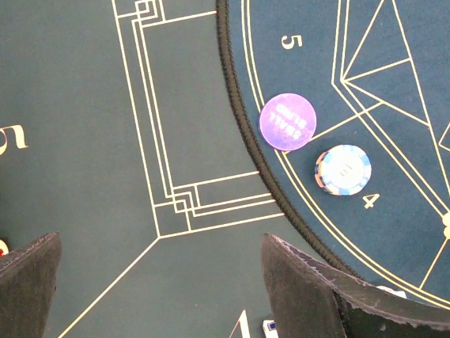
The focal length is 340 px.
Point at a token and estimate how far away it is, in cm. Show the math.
Position in the image: (288, 119)
Opposite edges: (287, 93), (287, 150)
Size in the image = 150 - 93 = 57 px
Physical size: about 4.7 cm
Depth = focal length * physical size / size in the image = 340 * 4.7 / 57 = 28.0 cm
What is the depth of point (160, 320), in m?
0.30
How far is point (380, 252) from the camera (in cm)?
29.2
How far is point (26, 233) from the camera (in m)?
0.30
